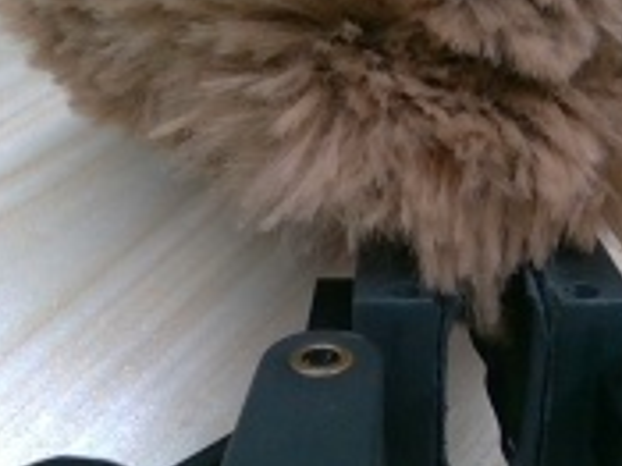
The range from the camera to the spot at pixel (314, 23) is 8.0 cm.
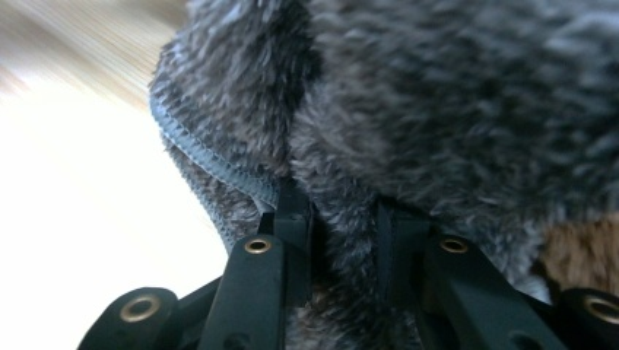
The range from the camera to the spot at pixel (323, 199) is 8.8 cm.
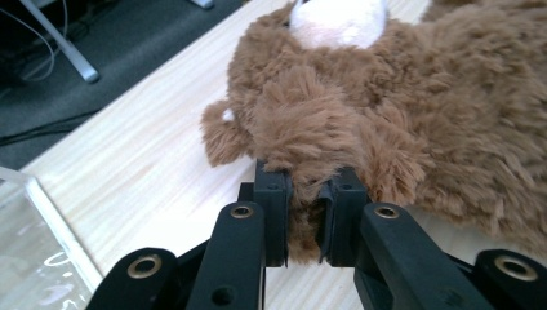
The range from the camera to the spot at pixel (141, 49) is 148.6 cm.
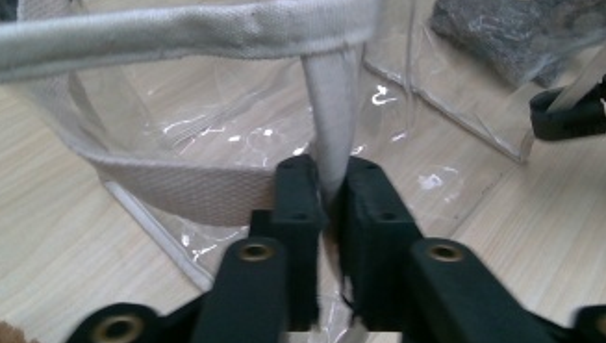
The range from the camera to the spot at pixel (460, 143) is 33.2 cm.
